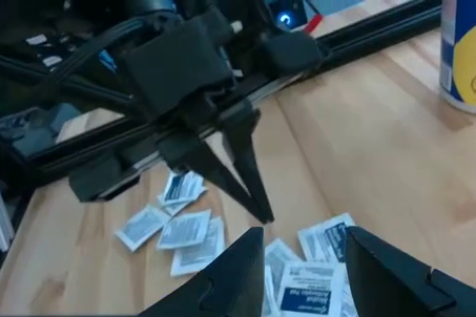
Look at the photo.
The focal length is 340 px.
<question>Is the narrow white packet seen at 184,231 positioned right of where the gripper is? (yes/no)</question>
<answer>No.</answer>
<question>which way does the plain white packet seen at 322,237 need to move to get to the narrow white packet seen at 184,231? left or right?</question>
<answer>left</answer>
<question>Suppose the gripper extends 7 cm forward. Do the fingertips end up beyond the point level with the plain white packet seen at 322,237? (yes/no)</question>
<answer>No.</answer>
